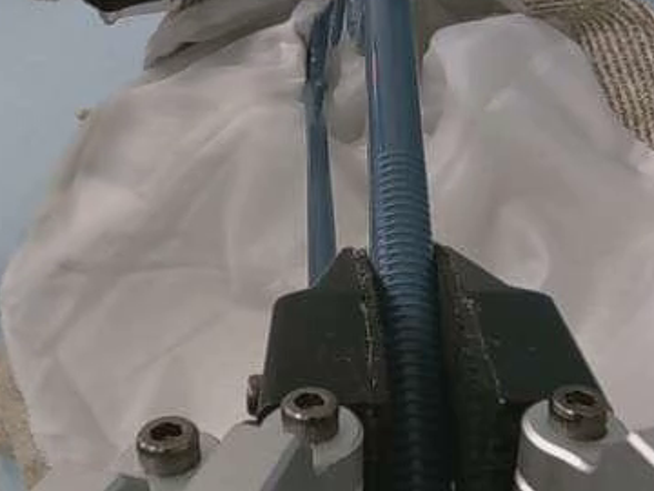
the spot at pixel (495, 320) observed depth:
10.5 cm.
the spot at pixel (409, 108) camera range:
14.5 cm.
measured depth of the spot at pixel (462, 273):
11.9 cm.
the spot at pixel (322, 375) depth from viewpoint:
9.5 cm.
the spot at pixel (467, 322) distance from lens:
10.6 cm.
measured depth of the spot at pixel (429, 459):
10.8 cm.
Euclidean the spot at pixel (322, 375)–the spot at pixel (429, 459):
2.9 cm.
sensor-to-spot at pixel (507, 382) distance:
9.1 cm.
